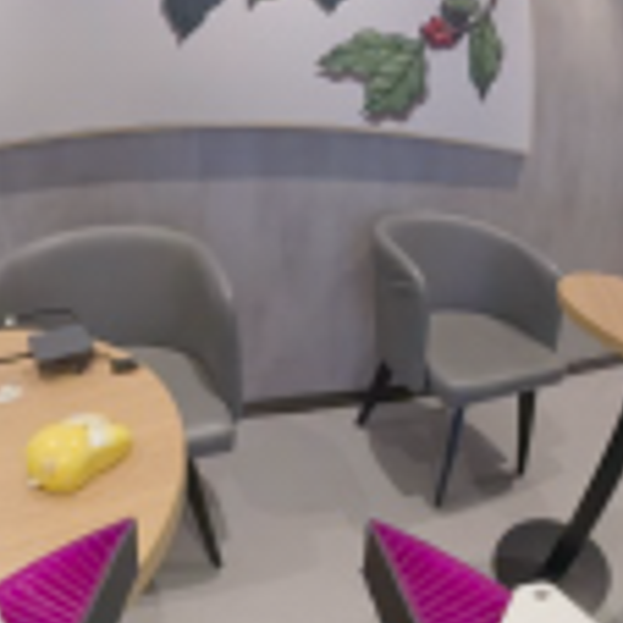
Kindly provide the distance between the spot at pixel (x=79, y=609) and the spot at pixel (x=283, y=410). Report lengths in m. 1.80 m
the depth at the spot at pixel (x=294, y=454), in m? 1.67 m
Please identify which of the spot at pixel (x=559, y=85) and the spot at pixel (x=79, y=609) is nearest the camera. the spot at pixel (x=79, y=609)
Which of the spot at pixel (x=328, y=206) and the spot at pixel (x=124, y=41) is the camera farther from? the spot at pixel (x=328, y=206)
